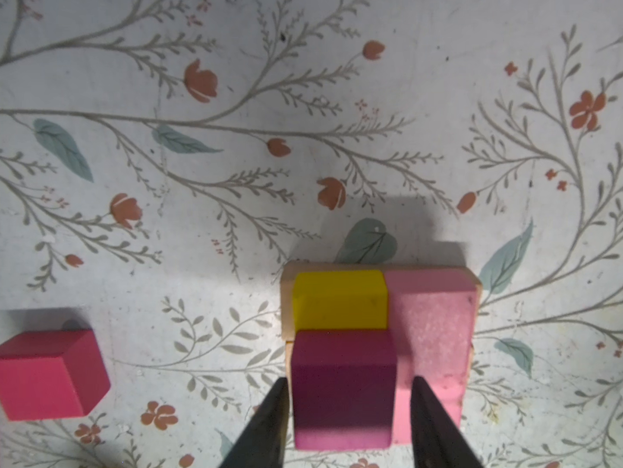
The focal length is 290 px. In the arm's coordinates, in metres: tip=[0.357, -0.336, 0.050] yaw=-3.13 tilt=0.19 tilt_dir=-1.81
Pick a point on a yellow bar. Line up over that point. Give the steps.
Yellow bar: at (338, 300)
Going straight down, the gripper lands at: (346, 397)
Gap right in the picture: about -0.003 m
Gap up in the picture: about 0.030 m
Picture right, in the arm's axes = (cos(yaw), sin(yaw)) = (cos(-3.13), sin(-3.13)) = (-1.000, -0.012)
Picture up, in the arm's axes = (-sin(yaw), cos(yaw)) = (0.012, -1.000)
Move = gap right * picture right + gap up * picture up = -0.003 * (-1.000, -0.012) + 0.030 * (0.012, -1.000) = (0.003, -0.030) m
Goal = tip + move = (0.357, -0.336) + (0.003, -0.030) = (0.360, -0.366) m
Distance to move = sqrt(0.003^2 + (-0.030)^2) = 0.030 m
Lined up before the move (within 0.02 m)? 0.030 >= 0.02, so no
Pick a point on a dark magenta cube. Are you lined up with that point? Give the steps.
Dark magenta cube: at (344, 387)
Going straight down, the gripper lands at: (346, 397)
Gap right in the picture: about -0.002 m
Gap up in the picture: about 0.012 m
Picture right, in the arm's axes = (cos(yaw), sin(yaw)) = (cos(-3.13), sin(-3.13)) = (-1.000, -0.012)
Picture up, in the arm's axes = (-sin(yaw), cos(yaw)) = (0.012, -1.000)
Move = gap right * picture right + gap up * picture up = -0.002 * (-1.000, -0.012) + 0.012 * (0.012, -1.000) = (0.002, -0.012) m
Goal = tip + move = (0.357, -0.336) + (0.002, -0.012) = (0.359, -0.348) m
Distance to move = sqrt(0.002^2 + (-0.012)^2) = 0.012 m
Lined up (within 0.02 m)? 0.012 < 0.02, so yes
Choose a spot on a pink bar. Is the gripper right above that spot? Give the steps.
Pink bar: at (432, 319)
Going straight down, the gripper lands at: (346, 397)
Gap right in the picture: about 0.028 m
Gap up in the picture: about 0.023 m
Picture right, in the arm's axes = (cos(yaw), sin(yaw)) = (cos(-3.13), sin(-3.13)) = (-1.000, -0.012)
Picture up, in the arm's axes = (-sin(yaw), cos(yaw)) = (0.012, -1.000)
Move = gap right * picture right + gap up * picture up = 0.028 * (-1.000, -0.012) + 0.023 * (0.012, -1.000) = (-0.028, -0.023) m
Goal = tip + move = (0.357, -0.336) + (-0.028, -0.023) = (0.329, -0.359) m
Distance to move = sqrt((-0.028)^2 + (-0.023)^2) = 0.036 m
Lined up (within 0.02 m)? 0.036 >= 0.02, so no
